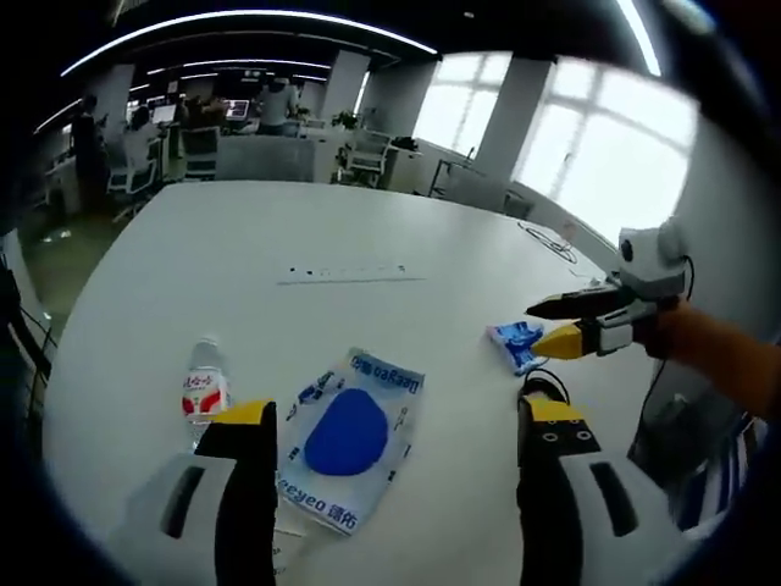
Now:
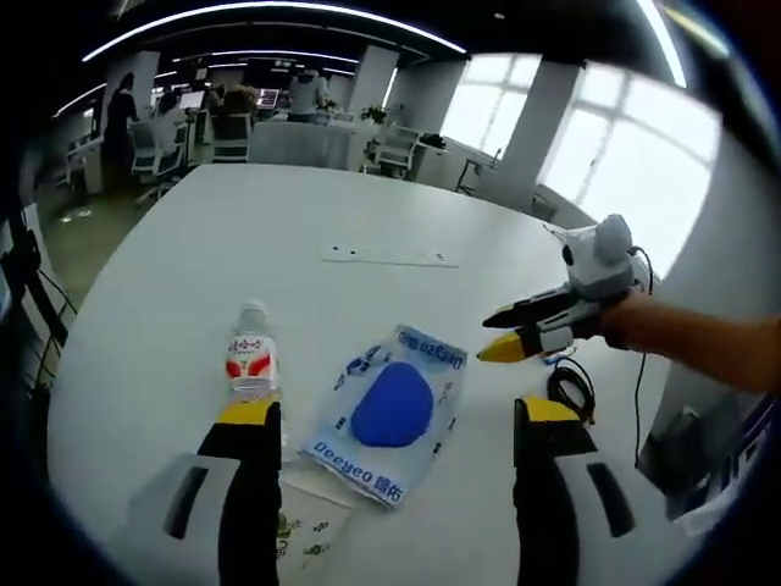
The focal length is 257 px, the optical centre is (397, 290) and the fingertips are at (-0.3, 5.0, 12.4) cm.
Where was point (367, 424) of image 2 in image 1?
[320, 453]
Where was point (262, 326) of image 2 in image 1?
[215, 360]
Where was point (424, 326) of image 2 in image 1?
[379, 348]
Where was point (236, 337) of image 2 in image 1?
[189, 373]
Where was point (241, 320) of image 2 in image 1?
[194, 355]
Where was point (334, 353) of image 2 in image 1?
[288, 382]
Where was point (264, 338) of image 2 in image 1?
[214, 374]
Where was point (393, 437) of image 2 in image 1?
[347, 465]
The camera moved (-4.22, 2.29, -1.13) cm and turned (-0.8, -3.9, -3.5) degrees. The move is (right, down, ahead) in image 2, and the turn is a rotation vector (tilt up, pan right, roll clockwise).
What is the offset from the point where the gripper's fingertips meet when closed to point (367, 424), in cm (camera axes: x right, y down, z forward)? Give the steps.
Same point in image 1: (320, 453)
Lens distortion: too large to triangulate
Depth by eye ≈ 22.7 cm
Right of the camera ≈ -3.0 cm
Down from the camera ≈ 13.2 cm
From the fingertips = (right, down, depth) - fingertips = (-3.0, 13.2, 22.7) - (-0.3, 5.0, 12.4) = (-2.7, 8.2, 10.3) cm
Between the fingers? no
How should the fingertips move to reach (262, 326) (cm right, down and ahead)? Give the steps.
Same point in image 1: (215, 360)
Lens distortion: too large to triangulate
Depth by eye ≈ 24.6 cm
Right of the camera ≈ -14.4 cm
Down from the camera ≈ 3.9 cm
From the fingertips = (right, down, depth) - fingertips = (-14.4, 3.9, 24.6) - (-0.3, 5.0, 12.4) = (-14.1, -1.1, 12.2) cm
Between the fingers? no
